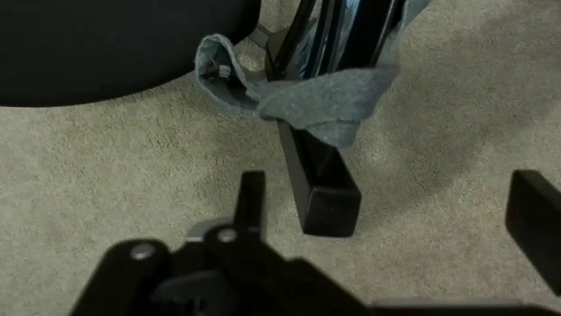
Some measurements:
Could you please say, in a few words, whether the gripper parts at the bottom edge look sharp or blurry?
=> Blurry and out of focus
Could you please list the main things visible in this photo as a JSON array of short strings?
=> ["grey cloth", "black rectangular bar", "black rounded seat-like object", "beige speckled floor", "black gripper parts"]
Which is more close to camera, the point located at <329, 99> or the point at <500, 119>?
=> The point located at <329, 99>
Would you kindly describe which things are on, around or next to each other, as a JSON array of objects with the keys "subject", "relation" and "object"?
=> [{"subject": "grey cloth", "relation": "wrapped around", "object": "black rectangular bar"}, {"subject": "black rounded seat-like object", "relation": "next to", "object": "grey cloth"}]
